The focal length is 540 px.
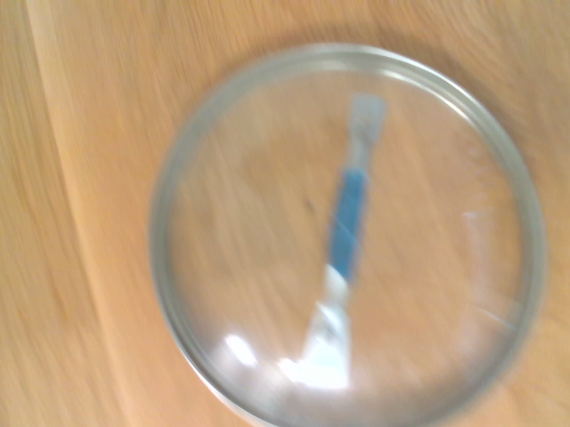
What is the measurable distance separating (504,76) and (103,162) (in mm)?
188

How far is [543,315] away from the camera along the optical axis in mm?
234

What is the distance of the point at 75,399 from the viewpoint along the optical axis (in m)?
0.238

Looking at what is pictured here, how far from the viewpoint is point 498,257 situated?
0.238 m

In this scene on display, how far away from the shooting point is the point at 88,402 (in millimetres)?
238

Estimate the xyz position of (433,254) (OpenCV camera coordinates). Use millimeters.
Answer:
(65, 20, 239)

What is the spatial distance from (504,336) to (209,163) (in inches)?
5.92

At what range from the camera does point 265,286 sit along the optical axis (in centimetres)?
24.1

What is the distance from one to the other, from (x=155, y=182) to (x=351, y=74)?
10.4 cm

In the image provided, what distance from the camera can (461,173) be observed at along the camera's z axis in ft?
0.798

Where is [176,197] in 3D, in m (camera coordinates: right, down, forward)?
(-0.050, -0.005, 0.248)

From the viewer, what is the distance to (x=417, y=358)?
0.233m

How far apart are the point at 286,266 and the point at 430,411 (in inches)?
3.38

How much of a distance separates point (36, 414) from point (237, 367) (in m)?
0.090

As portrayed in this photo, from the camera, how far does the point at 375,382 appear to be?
0.233m

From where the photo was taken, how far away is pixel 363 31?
0.833 feet

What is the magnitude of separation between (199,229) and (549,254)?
155mm

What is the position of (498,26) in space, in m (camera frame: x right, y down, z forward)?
(0.098, -0.084, 0.252)
